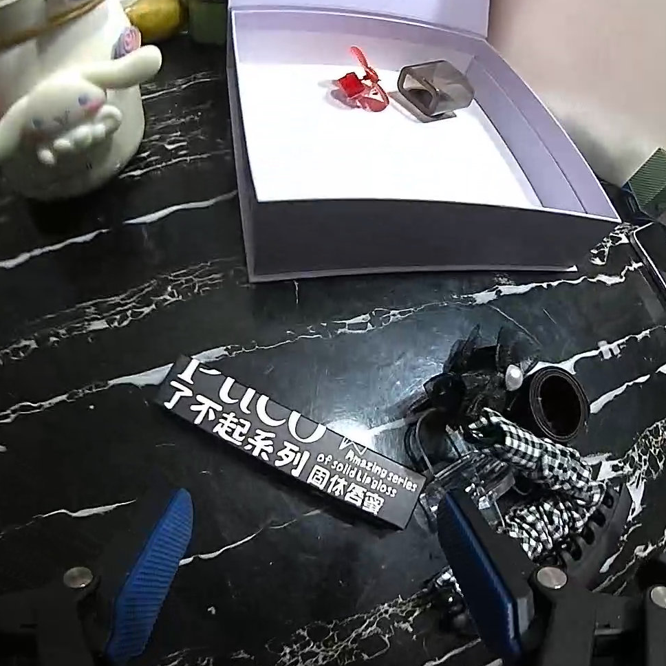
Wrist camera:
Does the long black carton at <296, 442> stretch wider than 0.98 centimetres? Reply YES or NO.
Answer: YES
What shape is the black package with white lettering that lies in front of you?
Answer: It is a long, narrow rectangular box.
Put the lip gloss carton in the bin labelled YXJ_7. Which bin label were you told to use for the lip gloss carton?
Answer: You were told to use the bin labelled YXJ_7.
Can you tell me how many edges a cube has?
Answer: A cube has twelve edges.
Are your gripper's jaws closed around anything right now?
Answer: No, the jaws are open with nothing held between them.
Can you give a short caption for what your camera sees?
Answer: Sorting small accessories on a black marbled surface
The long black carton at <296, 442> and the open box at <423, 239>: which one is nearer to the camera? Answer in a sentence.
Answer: Of the long black carton at <296, 442> and the open box at <423, 239>, the camera is closer to the long black carton.
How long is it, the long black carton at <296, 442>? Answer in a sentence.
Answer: The physical length of the long black carton at <296, 442> comes to roughly 11.6 centimetres.
